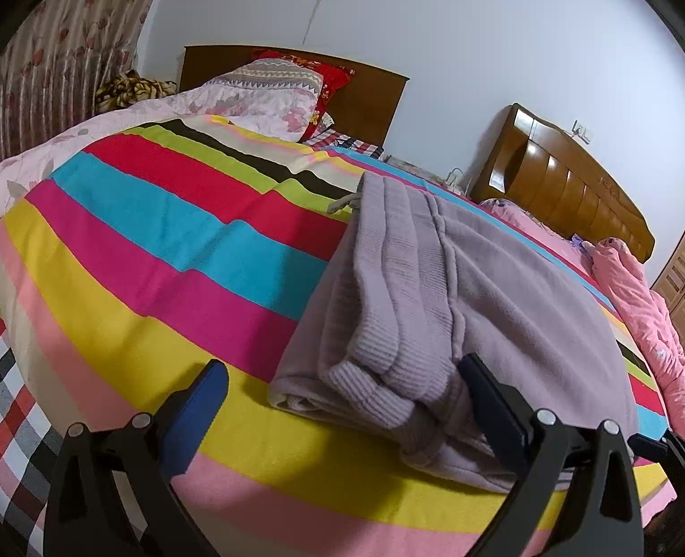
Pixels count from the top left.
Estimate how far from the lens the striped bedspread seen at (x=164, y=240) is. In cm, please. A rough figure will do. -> 17 centimeters
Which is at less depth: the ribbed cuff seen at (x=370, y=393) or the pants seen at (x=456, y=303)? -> the ribbed cuff
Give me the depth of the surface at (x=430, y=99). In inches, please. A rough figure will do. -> 49 inches
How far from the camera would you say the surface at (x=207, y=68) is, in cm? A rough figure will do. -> 119 centimeters
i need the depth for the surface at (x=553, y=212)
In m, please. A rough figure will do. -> 1.24 meters
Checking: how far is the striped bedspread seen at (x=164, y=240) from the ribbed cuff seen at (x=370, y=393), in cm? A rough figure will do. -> 17 centimeters
